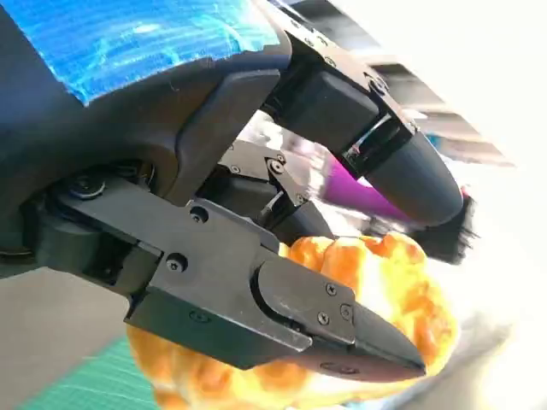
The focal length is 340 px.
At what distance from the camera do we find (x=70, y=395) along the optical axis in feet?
1.136

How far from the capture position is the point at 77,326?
455mm

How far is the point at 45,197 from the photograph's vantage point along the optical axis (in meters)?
0.058

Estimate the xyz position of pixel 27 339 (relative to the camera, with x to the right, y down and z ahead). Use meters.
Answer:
(-0.298, 0.161, 0.404)

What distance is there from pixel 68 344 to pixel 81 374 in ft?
0.190

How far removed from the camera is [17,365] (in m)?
0.364

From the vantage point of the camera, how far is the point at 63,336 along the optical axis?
428mm

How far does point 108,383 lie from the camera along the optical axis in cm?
37.9

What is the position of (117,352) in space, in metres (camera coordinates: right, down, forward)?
(-0.202, 0.190, 0.434)

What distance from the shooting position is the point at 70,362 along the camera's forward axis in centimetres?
39.1

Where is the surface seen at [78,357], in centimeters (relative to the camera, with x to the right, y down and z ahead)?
(-23.5, 18.3, 40.2)

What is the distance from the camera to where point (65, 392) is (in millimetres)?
348

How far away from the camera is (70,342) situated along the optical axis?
42.2 cm
